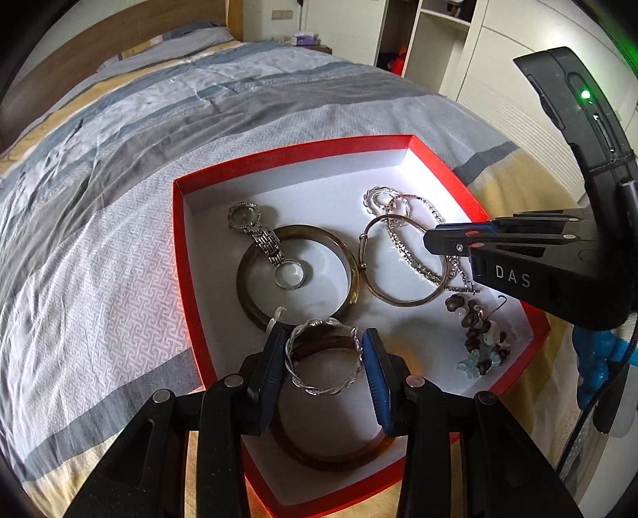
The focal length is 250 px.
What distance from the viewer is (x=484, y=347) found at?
14.0 cm

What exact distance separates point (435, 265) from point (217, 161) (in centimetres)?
21.2

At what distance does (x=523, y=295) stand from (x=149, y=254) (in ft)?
0.728

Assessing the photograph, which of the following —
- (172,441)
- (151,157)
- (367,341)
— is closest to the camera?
(172,441)

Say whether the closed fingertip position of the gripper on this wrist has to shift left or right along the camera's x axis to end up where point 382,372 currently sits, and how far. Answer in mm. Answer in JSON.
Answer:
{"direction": "right", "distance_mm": 21}

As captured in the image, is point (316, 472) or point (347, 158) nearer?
point (316, 472)

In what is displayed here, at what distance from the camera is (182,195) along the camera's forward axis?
0.473ft

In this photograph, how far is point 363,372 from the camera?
13.0 centimetres

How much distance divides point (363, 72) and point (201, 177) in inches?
20.26

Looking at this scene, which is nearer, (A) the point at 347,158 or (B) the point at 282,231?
(B) the point at 282,231

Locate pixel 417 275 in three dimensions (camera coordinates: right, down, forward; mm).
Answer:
(65, 3, 163)

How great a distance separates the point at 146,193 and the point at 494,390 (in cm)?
31.7

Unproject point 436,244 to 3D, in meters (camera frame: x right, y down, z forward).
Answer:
(0.076, -0.019, 0.154)

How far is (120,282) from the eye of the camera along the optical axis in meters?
0.137

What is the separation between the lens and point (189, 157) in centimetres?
20.7

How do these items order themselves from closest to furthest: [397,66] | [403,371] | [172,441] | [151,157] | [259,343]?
[172,441] → [403,371] → [259,343] → [151,157] → [397,66]

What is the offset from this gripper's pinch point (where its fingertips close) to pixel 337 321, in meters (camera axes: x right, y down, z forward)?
(0.008, -0.007, 0.004)

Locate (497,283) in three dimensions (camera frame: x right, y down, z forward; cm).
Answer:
(7.0, 0.5, 8.2)

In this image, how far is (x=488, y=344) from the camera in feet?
0.457

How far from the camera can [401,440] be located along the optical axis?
0.359ft

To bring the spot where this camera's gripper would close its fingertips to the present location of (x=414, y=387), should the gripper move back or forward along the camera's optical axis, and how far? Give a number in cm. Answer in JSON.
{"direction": "back", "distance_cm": 6.0}

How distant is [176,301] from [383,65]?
165.0cm

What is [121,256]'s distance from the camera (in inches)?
5.82

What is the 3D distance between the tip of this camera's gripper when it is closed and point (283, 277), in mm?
45

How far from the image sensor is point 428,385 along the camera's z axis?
0.233 ft

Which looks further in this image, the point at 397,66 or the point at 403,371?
the point at 397,66

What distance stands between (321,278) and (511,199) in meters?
0.239
